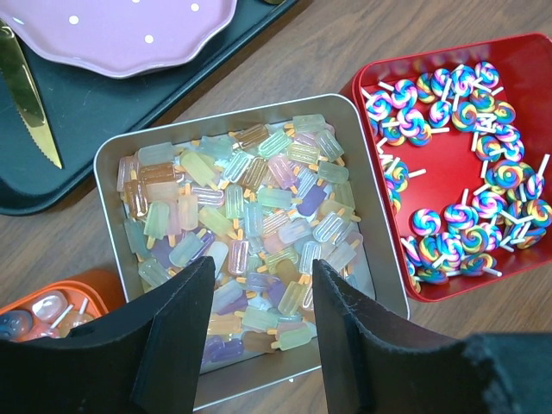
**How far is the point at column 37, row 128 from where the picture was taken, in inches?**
9.9

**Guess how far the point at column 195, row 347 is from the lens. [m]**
0.111

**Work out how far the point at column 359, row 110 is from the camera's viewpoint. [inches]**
9.8

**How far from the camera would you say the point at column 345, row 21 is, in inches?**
12.0

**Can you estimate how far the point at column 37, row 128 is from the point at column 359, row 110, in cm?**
24.3

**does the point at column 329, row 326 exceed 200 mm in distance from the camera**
nope

